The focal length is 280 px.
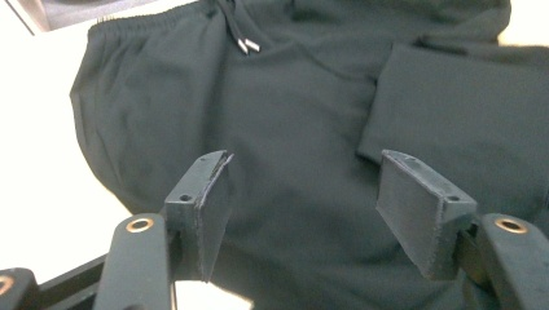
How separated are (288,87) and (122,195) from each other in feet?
0.560

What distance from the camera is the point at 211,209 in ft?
0.260

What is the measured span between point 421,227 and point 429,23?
1.151ft

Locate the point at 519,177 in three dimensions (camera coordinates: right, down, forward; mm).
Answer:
(189, 17, 215)

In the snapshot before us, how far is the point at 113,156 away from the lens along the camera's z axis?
22.5cm

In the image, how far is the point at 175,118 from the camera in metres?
0.248

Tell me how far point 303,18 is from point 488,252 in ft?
1.082

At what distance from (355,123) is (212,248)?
19.8cm

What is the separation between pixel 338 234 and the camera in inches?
7.46

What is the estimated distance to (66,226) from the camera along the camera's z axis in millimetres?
193

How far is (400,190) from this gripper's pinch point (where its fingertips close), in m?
0.040

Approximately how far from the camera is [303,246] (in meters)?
0.186

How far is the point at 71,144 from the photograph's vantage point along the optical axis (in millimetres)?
233

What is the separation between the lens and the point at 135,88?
0.268 meters

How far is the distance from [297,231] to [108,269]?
0.149 metres

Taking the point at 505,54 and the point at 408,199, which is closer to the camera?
the point at 408,199

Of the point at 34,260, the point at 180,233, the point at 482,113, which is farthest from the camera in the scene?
the point at 482,113

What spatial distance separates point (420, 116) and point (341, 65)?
0.095 m

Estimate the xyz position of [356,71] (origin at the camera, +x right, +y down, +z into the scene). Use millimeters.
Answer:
(84, -86, 286)

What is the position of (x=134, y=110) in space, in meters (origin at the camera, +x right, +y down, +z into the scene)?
(-0.127, -0.041, 0.253)

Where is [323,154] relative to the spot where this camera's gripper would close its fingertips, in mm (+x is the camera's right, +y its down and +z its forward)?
(30, -8, 115)

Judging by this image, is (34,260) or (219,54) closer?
(34,260)

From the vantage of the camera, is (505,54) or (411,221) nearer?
(411,221)

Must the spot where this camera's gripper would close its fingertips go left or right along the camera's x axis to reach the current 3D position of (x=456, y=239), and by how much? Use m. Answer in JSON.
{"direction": "right", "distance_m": 0.036}

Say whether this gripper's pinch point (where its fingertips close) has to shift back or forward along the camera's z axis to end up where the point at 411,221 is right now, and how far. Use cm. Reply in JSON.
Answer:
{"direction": "back", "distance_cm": 3.2}

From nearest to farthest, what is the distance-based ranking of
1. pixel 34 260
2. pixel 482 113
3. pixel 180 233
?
pixel 180 233
pixel 34 260
pixel 482 113

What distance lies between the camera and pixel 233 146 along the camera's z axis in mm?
232
